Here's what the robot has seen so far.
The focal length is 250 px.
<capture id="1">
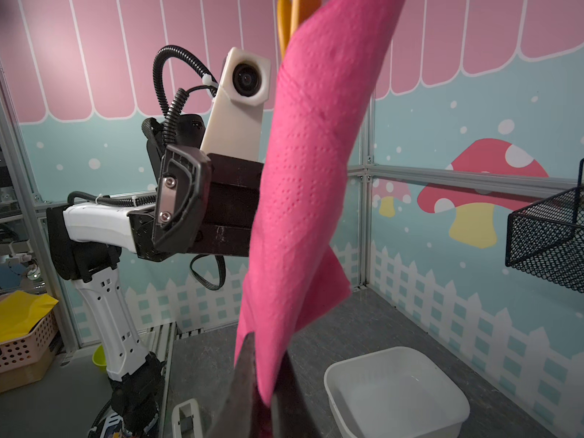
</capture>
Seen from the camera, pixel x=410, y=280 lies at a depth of 84 centimeters.
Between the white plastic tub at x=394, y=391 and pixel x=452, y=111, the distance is 63 centimeters.
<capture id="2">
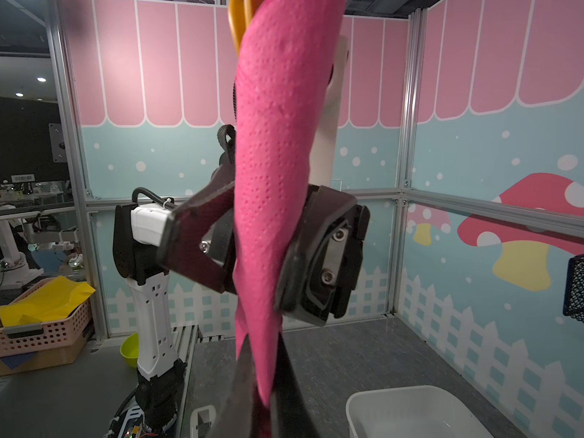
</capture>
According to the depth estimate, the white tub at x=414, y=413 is 58 centimeters from the camera.
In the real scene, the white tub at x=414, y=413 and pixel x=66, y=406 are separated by 79 centimeters, point to point.
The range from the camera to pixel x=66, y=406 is 53 centimeters.
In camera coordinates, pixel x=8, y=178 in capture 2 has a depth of 62 centimeters.
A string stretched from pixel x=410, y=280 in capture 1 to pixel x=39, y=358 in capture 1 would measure 107 centimeters.
